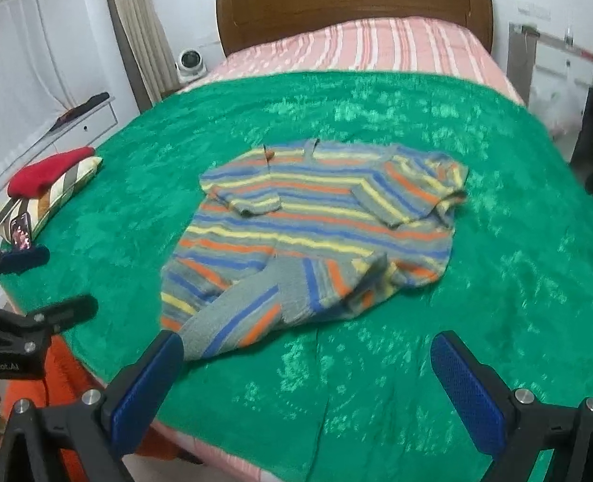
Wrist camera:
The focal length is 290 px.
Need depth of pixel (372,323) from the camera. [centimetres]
27.3 centimeters.
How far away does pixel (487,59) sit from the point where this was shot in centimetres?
97.8 centimeters.
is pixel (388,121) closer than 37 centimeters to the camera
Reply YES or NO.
NO.
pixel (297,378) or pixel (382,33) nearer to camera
Pixel (297,378).
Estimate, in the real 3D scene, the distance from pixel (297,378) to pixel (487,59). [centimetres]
156.0 centimeters.
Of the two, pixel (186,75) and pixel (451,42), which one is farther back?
Pixel (186,75).
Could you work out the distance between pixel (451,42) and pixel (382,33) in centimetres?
35.8 centimeters.
